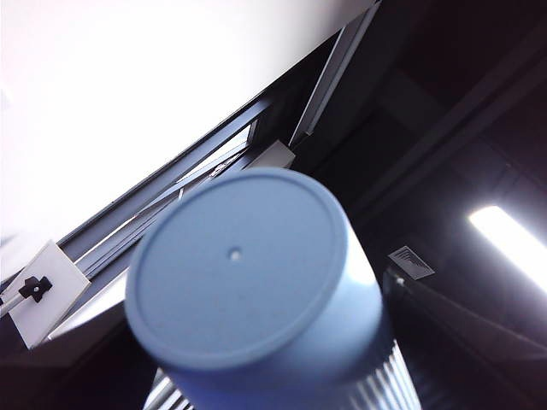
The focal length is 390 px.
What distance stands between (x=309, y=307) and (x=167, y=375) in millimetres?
36

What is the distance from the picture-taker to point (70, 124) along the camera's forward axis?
1026 mm

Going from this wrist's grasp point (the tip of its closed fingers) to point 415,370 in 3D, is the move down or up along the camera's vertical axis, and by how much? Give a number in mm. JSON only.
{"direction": "down", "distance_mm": 19}

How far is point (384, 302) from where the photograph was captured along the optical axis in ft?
0.376

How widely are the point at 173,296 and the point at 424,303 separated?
0.065 metres

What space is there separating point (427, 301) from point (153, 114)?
1297mm

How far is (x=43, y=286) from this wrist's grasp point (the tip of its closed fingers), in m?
0.972

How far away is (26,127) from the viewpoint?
0.927m

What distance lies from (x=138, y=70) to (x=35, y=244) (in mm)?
723

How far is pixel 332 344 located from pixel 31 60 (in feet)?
3.139

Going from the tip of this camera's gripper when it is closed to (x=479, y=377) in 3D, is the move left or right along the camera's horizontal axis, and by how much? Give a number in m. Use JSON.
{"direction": "right", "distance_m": 0.041}

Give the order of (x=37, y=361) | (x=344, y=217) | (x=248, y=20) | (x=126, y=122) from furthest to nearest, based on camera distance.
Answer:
(x=248, y=20), (x=126, y=122), (x=344, y=217), (x=37, y=361)

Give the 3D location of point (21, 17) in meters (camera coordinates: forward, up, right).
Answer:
(0.734, 0.358, -0.490)

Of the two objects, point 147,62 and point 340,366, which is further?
point 147,62

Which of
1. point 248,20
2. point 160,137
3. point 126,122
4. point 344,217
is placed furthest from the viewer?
point 160,137

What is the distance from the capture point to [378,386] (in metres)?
0.096

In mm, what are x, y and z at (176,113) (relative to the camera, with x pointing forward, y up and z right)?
(1384, 329, -368)

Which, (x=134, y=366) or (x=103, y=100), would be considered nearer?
(x=134, y=366)

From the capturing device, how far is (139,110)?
120.4cm

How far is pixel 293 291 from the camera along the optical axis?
0.283 feet

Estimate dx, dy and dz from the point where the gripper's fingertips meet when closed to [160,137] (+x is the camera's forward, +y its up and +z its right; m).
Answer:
(1.303, 0.280, -0.441)

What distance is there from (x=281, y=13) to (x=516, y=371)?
5.010 ft

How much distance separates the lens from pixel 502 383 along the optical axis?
0.074 m

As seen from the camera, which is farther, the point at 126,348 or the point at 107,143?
the point at 107,143

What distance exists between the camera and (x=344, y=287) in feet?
0.287

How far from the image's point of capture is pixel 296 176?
105 millimetres

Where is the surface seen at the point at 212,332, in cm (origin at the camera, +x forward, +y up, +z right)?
(8.3, -2.7, -1.4)
